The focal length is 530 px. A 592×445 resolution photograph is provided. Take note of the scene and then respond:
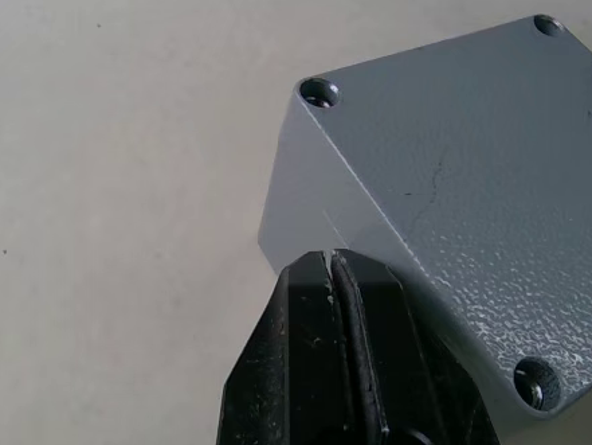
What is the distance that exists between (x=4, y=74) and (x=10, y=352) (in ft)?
0.289

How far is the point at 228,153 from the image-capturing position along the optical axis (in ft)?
0.515

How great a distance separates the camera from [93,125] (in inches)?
6.02

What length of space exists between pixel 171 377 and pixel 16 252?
0.050m

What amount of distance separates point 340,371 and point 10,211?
108 mm

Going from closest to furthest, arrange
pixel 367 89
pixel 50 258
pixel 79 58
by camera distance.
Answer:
pixel 367 89 → pixel 50 258 → pixel 79 58

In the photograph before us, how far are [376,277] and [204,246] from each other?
6.6cm

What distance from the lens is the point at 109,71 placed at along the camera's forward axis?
16.5 centimetres

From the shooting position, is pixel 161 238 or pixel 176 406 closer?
pixel 176 406

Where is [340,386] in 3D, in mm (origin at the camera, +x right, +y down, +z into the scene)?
(5, 19, 61)

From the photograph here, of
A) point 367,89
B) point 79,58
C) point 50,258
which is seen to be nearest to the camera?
point 367,89

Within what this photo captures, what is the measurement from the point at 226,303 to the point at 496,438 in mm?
83

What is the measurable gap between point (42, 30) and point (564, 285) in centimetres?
16.7

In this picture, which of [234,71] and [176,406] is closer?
[176,406]

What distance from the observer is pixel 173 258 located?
0.445ft

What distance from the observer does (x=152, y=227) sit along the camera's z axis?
13.9cm

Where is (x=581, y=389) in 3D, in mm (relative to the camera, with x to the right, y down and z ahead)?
(43, 25, 80)

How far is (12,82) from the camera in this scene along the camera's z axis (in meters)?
0.156

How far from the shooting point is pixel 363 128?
0.318 ft

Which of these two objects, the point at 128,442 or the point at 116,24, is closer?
the point at 128,442

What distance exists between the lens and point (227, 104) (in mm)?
168

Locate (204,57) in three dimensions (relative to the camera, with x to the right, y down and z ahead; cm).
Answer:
(-3.1, -5.5, 17.7)

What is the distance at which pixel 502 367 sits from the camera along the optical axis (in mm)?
80
